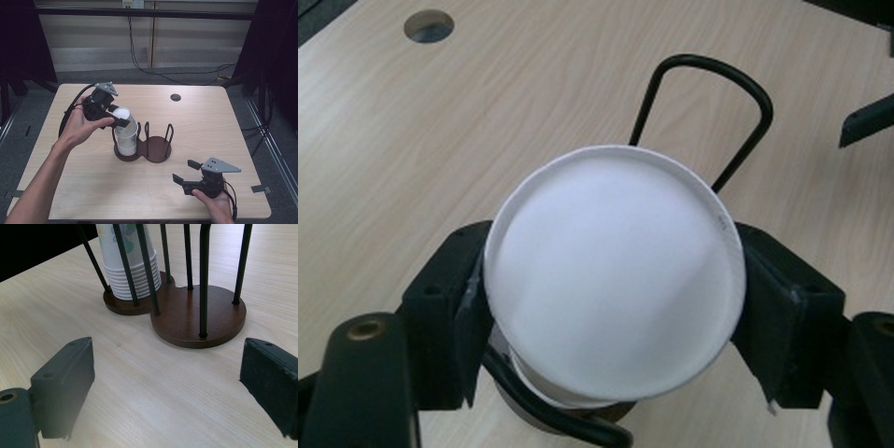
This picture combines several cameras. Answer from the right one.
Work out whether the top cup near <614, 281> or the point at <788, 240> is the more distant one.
point at <788, 240>
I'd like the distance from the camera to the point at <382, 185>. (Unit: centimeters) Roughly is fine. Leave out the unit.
31
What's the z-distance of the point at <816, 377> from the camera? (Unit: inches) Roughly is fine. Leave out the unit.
3
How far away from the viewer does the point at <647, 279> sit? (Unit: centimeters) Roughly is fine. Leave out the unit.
8
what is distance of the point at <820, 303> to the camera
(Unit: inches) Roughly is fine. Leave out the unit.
3
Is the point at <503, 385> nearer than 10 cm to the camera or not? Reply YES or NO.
NO
